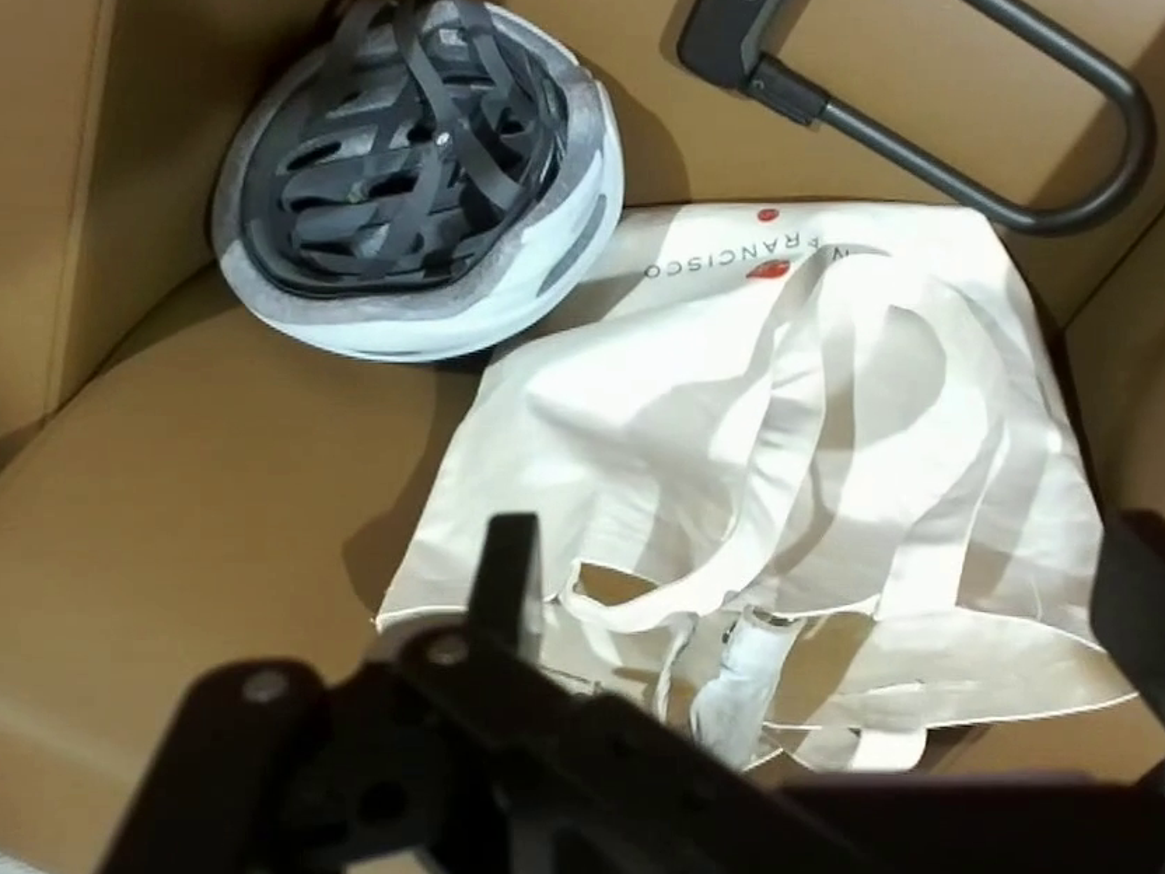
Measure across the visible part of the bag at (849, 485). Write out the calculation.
Actual span: about 36.1 cm
Opposite edges: (433, 491), (1084, 482)
Apparent span = sqrt((1084 - 433)^2 + (491 - 482)^2) = 651 px
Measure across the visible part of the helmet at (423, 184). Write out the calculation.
Actual span: about 23.1 cm
Opposite edges: (308, 342), (537, 29)
Apparent span = sqrt((537 - 308)^2 + (342 - 29)^2) = 388 px
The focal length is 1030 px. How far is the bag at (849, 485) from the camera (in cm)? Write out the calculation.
Depth = focal length * actual span / apparent span = 1030 * 36.1 / 651 = 57.1 cm
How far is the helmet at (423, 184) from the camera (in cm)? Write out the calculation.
Depth = focal length * actual span / apparent span = 1030 * 23.1 / 388 = 61.3 cm
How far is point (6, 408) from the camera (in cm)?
60.9
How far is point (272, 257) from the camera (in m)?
0.618
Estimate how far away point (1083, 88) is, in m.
0.623
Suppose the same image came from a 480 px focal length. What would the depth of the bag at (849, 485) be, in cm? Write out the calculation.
Depth = focal length * actual span / apparent span = 480 * 36.1 / 651 = 26.6 cm
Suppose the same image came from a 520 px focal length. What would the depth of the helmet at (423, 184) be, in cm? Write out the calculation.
Depth = focal length * actual span / apparent span = 520 * 23.1 / 388 = 31.0 cm
